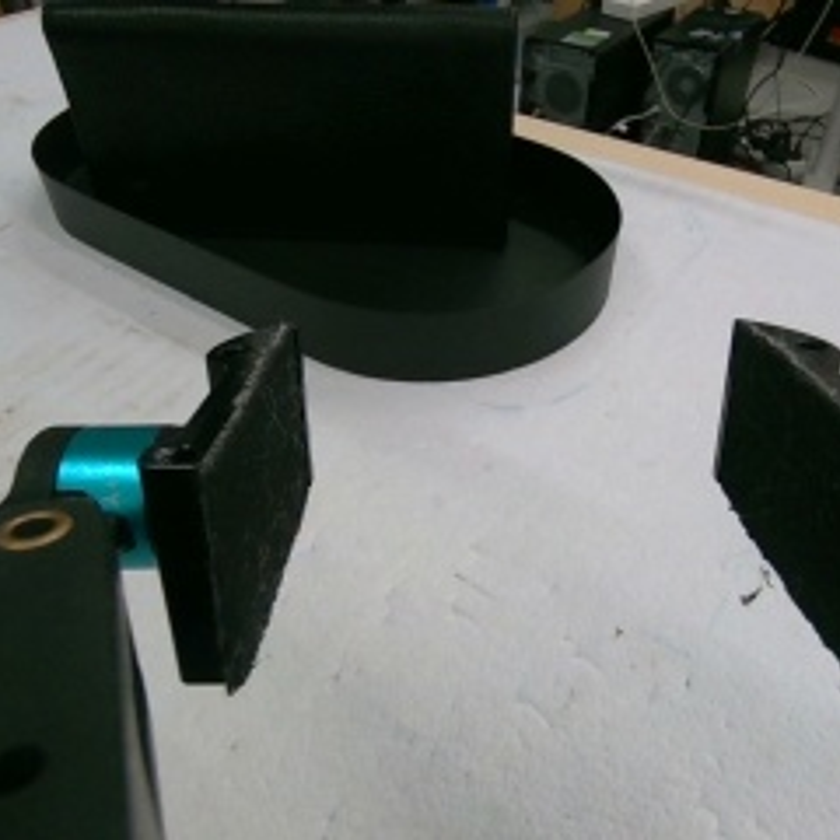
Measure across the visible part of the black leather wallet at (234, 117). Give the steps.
Actual span ~ 18.3 cm
Endpoints: (71, 112), (508, 128)
Span in pixels = sqrt((508 - 71)**2 + (128 - 112)**2) = 437 px
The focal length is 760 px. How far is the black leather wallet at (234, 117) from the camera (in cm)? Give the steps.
Depth = focal length * actual span / span in pixels = 760 * 18.3 / 437 = 31.8 cm
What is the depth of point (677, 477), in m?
0.238
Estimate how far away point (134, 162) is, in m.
0.329
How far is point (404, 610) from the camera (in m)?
0.203
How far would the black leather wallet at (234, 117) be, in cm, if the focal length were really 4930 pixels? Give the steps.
Depth = focal length * actual span / span in pixels = 4930 * 18.3 / 437 = 206.5 cm
